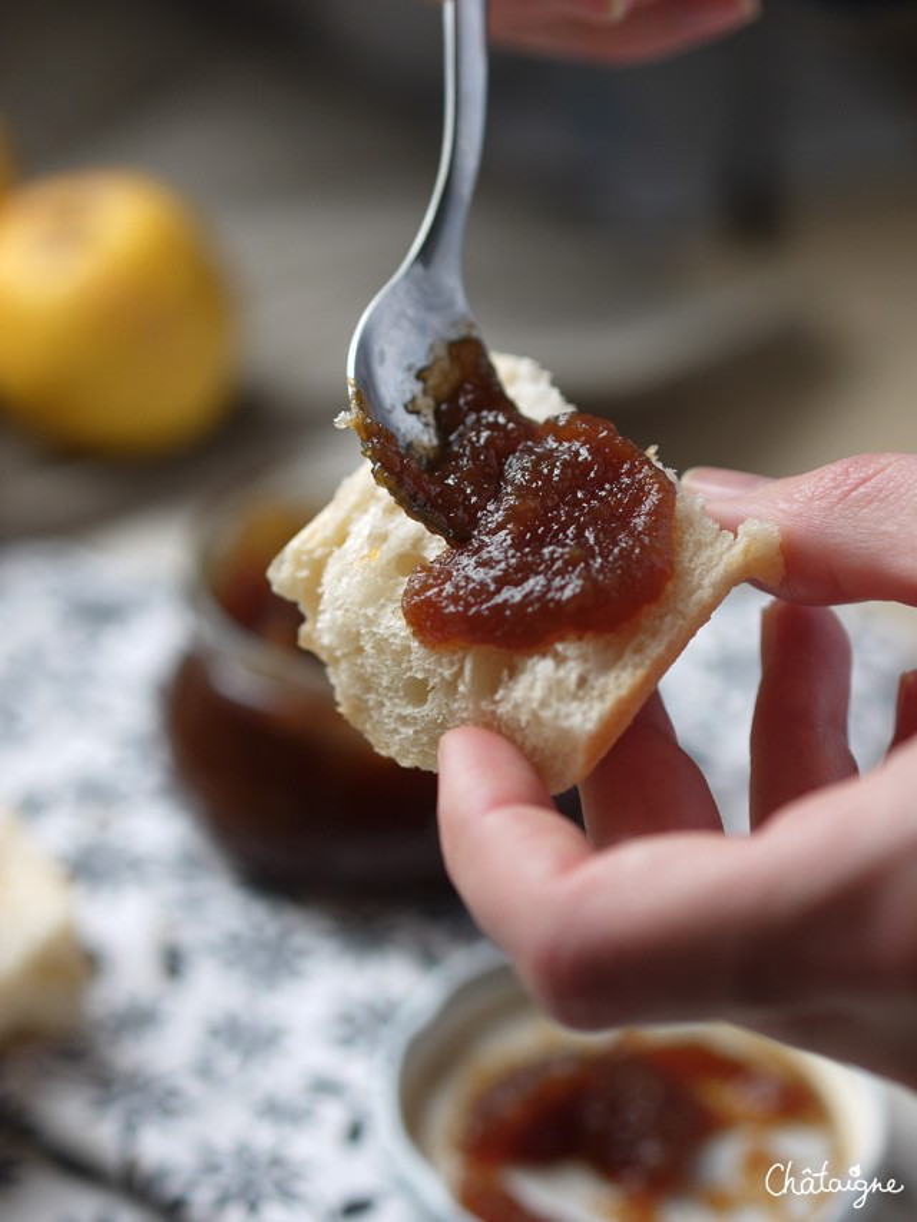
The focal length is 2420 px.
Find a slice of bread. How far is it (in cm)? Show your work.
Position in the image: (493, 679)
Opposite edges: (304, 623), (777, 576)
Size in the image = √((777 − 304)² + (623 − 576)²) = 475 px
Actual size ≈ 6.2 cm
Distance = focal length × actual size / size in the image = 2420 × 6.2 / 475 = 31.6 cm
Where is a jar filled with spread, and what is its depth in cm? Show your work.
Position in the image: (285, 719)
Opposite edges: (217, 500), (341, 896)
Size in the image = √((341 − 217)² + (896 − 500)²) = 415 px
Actual size ≈ 7.8 cm
Distance = focal length × actual size / size in the image = 2420 × 7.8 / 415 = 45.5 cm
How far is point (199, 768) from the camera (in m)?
0.463
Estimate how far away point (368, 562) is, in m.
0.323
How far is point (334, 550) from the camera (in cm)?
33.1
